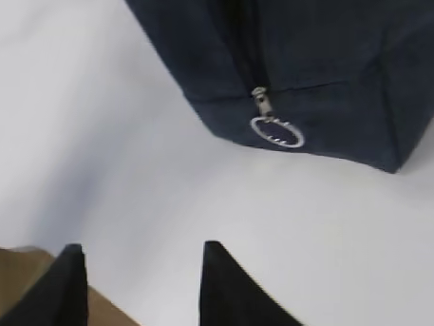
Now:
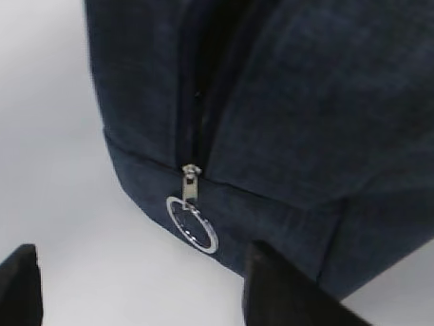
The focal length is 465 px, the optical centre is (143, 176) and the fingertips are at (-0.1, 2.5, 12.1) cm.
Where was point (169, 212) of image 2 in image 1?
[256, 131]
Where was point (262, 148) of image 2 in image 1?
[298, 53]
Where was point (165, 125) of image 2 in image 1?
[226, 68]
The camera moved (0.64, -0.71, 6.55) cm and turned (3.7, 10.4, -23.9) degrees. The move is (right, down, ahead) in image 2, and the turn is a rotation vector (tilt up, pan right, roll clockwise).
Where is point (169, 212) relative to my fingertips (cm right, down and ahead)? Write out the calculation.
Same point in image 1: (256, 131)
Lens distortion: small
Corrected for the turn = (256, 131) rotated by (-3.7, -10.4, 23.9) degrees = (174, 192)
Disparity in y = 192 - 212 = -20 px
Pixels from centre = 192 - 176 = 16 px
Depth = (focal length * move down - pixels from centre * move ahead) / disparity = (465 * (-0.71) - 16 * 6.55) / (-20) = (-330.15 - 104.8) / (-20) = -434.95 / (-20) = 21.7 cm
Right of the camera = (x - centre x) * depth / focal length = (169 - 143) * 21.7 / 465 = 1.2 cm
Down from the camera = (y - centre y) * depth / focal length = (212 - 176) * 21.7 / 465 = 1.7 cm
From the fingertips = (right, down, depth) - fingertips = (1.2, 1.7, 21.7) - (-0.1, 2.5, 12.1) = (1.3, -0.8, 9.6) cm
Would the fingertips close on that exact spot? no
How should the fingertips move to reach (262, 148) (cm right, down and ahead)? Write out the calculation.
Same point in image 1: (298, 53)
Lens distortion: small
Corrected for the turn = (298, 53) rotated by (-3.7, -10.4, 23.9) degrees = (238, 141)
Disparity in x = 238 - 262 = -24 px
Pixels from centre = 238 - 143 = 95 px
Depth = (focal length * move right - pixels from centre * move ahead) / disparity = (465 * 0.64 - 95 * 6.55) / (-24) = (297.6 - 622.25) / (-24) = -324.65 / (-24) = 13.5 cm
Right of the camera = (x - centre x) * depth / focal length = (262 - 143) * 13.5 / 465 = 3.5 cm
Down from the camera = (y - centre y) * depth / focal length = (148 - 176) * 13.5 / 465 = -0.8 cm
From the fingertips = (right, down, depth) - fingertips = (3.5, -0.8, 13.5) - (-0.1, 2.5, 12.1) = (3.6, -3.3, 1.4) cm
Would the fingertips close on that exact spot? no
